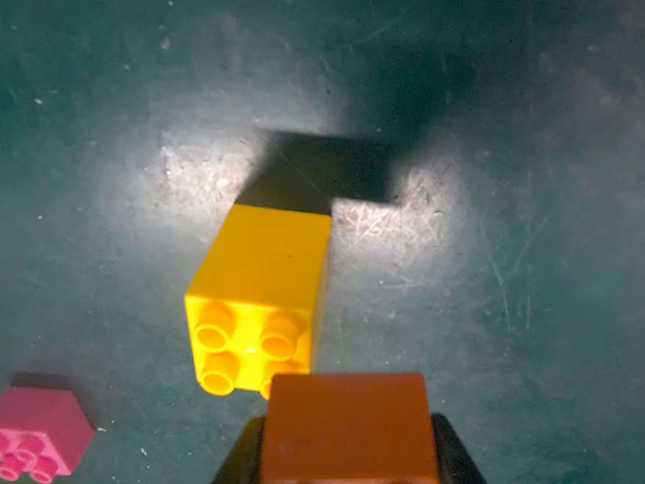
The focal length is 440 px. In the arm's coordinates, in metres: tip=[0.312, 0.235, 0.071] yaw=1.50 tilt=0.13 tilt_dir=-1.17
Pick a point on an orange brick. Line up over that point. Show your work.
Orange brick: pixel (349, 462)
Where the gripper would land: (335, 445)
Error right in the image ~ 0.004 m
Error up in the image ~ 0.020 m, after correcting for the viewing angle (in raw pixels, the point is below the landing spot)
Image right, in the arm's axes = (cos(yaw), sin(yaw)) = (cos(1.50), sin(1.50)) = (0.071, 0.997)
Image up, in the arm's axes = (-sin(yaw), cos(yaw)) = (-0.997, 0.071)
Move = error right * image right + error up * image up = 0.004 * (0.071, 0.997) + 0.020 * (-0.997, 0.071) = (-0.020, 0.005) m
New position = tip + move = (0.312, 0.235) + (-0.020, 0.005) = (0.292, 0.240) m
Distance to move = sqrt((-0.020)**2 + 0.005**2) = 0.021 m
Lined up to begin with (within 0.02 m)? 0.021 >= 0.02, so no
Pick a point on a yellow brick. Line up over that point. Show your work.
Yellow brick: pixel (255, 297)
Where the gripper would land: (335, 445)
Error right in the image ~ -0.023 m
Error up in the image ~ 0.016 m
Image right, in the arm's axes = (cos(yaw), sin(yaw)) = (cos(1.50), sin(1.50)) = (0.071, 0.997)
Image up, in the arm's axes = (-sin(yaw), cos(yaw)) = (-0.997, 0.071)
Move = error right * image right + error up * image up = -0.023 * (0.071, 0.997) + 0.016 * (-0.997, 0.071) = (-0.018, -0.022) m
New position = tip + move = (0.312, 0.235) + (-0.018, -0.022) = (0.294, 0.213) m
Distance to move = sqrt((-0.018)**2 + (-0.022)**2) = 0.028 m
Lined up to begin with (within 0.02 m)? 0.028 >= 0.02, so no
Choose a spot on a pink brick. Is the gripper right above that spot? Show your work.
Pink brick: pixel (35, 430)
Where the gripper would land: (335, 445)
Error right in the image ~ -0.133 m
Error up in the image ~ -0.083 m, after correcting for the viewing angle (in raw pixels, the point is above the landing spot)
Image right, in the arm's axes = (cos(yaw), sin(yaw)) = (cos(1.50), sin(1.50)) = (0.071, 0.997)
Image up, in the arm's axes = (-sin(yaw), cos(yaw)) = (-0.997, 0.071)
Move = error right * image right + error up * image up = -0.133 * (0.071, 0.997) + (-0.083) * (-0.997, 0.071) = (0.073, -0.138) m
New position = tip + move = (0.312, 0.235) + (0.073, -0.138) = (0.385, 0.097) m
Distance to move = sqrt(0.073**2 + (-0.138)**2) = 0.156 m
Lined up (within 0.02 m)? 0.156 >= 0.02, so no
